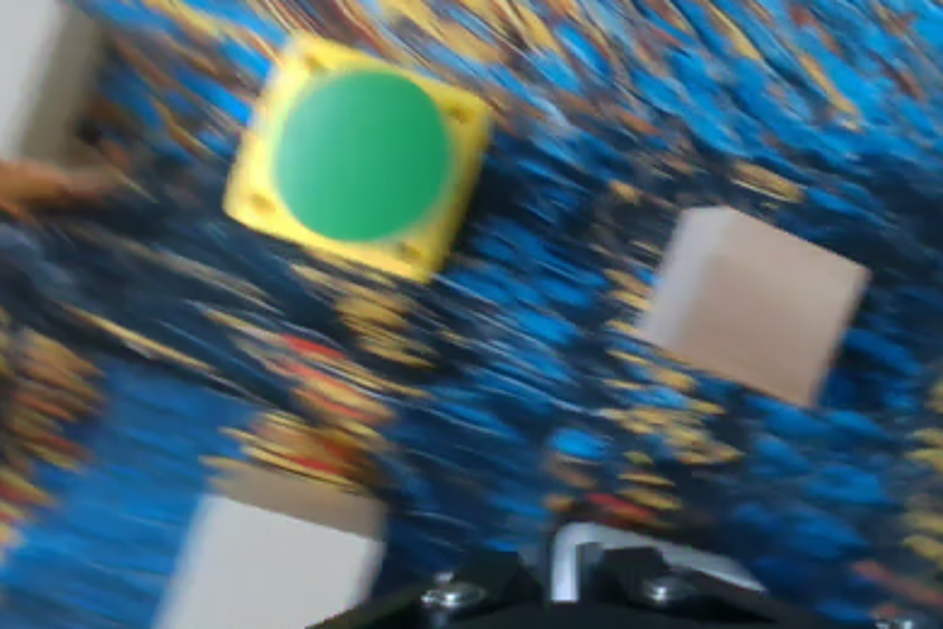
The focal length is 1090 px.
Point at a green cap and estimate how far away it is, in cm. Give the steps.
Location: (363, 153)
Endpoints: (276, 156), (450, 156)
Size in the image = 450 - 276 = 174 px
Actual size ≈ 5.6 cm
Distance = focal length × actual size / size in the image = 1090 × 5.6 / 174 = 35.1 cm
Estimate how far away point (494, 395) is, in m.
0.445
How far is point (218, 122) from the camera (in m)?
0.428
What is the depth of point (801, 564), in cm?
46.7
